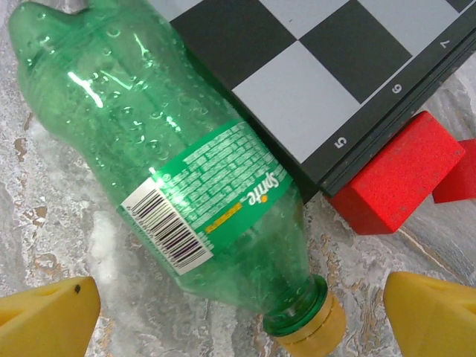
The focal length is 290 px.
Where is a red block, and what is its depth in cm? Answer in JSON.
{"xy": [394, 178], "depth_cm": 13.1}
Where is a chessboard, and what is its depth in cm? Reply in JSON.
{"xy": [312, 74], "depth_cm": 12.5}
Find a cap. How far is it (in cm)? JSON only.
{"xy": [309, 327], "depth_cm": 10.8}
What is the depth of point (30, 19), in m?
0.088
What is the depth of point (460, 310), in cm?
6.5
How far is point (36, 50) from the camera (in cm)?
9.2
